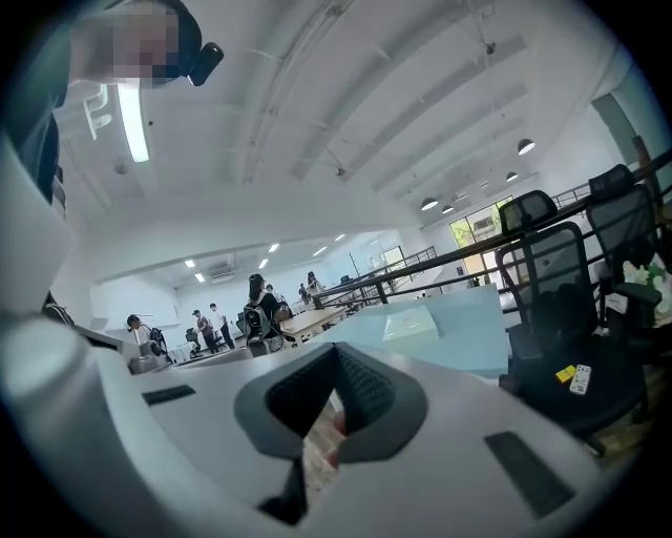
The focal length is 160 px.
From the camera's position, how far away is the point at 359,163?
366.7cm

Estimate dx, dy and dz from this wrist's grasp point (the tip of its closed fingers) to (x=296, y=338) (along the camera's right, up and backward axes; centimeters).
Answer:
(-42.2, -77.5, -150.9)

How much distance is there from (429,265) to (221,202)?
3205 mm

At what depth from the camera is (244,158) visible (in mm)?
2071

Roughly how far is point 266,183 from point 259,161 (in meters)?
0.714

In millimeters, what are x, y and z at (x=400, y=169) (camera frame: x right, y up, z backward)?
(2021, 2929, -4283)

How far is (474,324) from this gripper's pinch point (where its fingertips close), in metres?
0.770

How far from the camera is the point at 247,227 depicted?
2.501m

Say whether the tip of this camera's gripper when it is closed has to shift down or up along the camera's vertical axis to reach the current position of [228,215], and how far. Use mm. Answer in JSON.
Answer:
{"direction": "up", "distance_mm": 872}

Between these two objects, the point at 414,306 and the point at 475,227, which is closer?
the point at 414,306

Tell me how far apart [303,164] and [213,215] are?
208.0cm

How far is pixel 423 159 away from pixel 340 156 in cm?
249.8

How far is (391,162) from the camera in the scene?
3988 millimetres

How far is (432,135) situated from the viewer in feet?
9.970

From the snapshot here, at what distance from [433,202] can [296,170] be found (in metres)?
3.675

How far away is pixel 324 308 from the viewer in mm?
2811

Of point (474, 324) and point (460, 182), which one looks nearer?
point (474, 324)

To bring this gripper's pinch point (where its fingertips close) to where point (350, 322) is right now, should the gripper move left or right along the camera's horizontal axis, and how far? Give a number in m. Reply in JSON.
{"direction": "right", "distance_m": 0.135}

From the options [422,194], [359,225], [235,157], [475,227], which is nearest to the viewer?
[235,157]

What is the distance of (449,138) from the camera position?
9.769 feet

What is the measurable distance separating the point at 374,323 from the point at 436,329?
22.42 inches

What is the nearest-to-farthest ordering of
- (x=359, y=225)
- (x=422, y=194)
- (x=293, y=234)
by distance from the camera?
(x=293, y=234)
(x=359, y=225)
(x=422, y=194)

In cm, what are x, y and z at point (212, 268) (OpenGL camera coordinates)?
(-494.1, -18.9, -540.4)

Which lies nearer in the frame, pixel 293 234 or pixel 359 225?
pixel 293 234

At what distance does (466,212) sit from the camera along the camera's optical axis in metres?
5.083

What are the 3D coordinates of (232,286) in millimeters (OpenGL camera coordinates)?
(-4200, -920, -5738)

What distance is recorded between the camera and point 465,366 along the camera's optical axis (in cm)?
34.8
